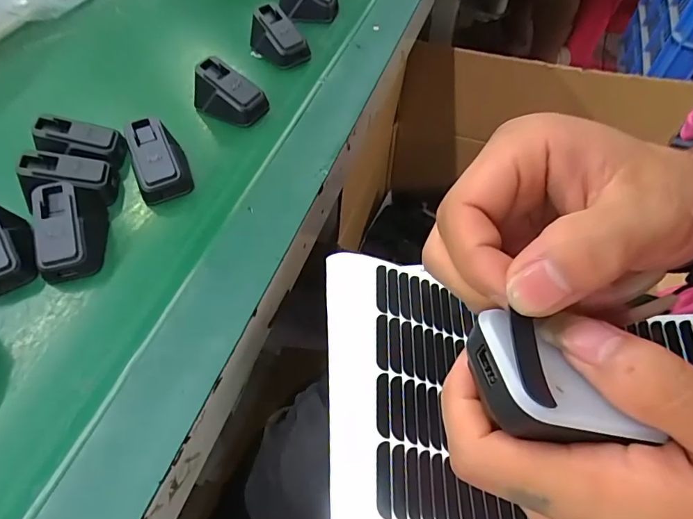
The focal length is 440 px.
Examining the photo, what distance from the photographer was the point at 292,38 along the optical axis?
459 mm

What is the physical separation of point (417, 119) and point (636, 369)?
840 mm

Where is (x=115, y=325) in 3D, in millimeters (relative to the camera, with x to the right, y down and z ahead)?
(-158, 45, 292)

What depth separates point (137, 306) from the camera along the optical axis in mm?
302

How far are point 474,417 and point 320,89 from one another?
1.230 ft

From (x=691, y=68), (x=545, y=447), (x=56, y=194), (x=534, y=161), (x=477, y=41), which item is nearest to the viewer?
(x=545, y=447)

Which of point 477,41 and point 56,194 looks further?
point 477,41

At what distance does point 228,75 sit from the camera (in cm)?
40.2

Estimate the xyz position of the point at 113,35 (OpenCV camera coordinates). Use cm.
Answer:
(-36.2, -34.8, 66.5)

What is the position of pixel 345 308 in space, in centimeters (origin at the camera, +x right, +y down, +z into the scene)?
(-0.1, 3.2, 28.6)

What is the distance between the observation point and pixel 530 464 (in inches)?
5.15

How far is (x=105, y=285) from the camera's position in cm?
31.1

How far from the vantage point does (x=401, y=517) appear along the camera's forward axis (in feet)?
0.726

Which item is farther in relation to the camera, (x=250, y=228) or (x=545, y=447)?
(x=250, y=228)

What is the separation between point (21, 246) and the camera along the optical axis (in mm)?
314

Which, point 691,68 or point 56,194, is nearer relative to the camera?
point 56,194

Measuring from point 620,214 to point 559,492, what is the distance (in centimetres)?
8.4

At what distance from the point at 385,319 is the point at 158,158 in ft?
0.737

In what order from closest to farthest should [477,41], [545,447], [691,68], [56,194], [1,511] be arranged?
[545,447] → [1,511] → [56,194] → [691,68] → [477,41]

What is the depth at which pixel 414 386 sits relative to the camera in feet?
0.875

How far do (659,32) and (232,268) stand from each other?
0.912 meters

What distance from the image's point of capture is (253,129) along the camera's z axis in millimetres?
409

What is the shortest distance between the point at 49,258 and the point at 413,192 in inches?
33.04
